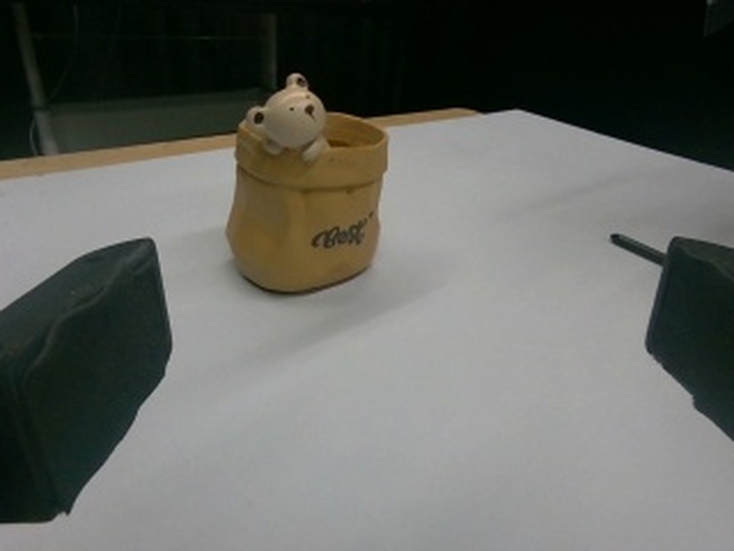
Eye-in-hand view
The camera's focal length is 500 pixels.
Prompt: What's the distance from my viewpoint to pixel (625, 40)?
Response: roughly 105.0 centimeters

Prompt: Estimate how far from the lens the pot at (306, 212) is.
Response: roughly 24.0 centimeters

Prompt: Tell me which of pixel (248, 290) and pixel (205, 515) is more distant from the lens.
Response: pixel (248, 290)

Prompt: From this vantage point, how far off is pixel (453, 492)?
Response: roughly 17.1 centimeters

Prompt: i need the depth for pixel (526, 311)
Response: roughly 27.3 centimeters

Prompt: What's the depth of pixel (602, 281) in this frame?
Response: roughly 31.0 centimeters

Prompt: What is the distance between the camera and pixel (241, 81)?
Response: roughly 199.8 centimeters

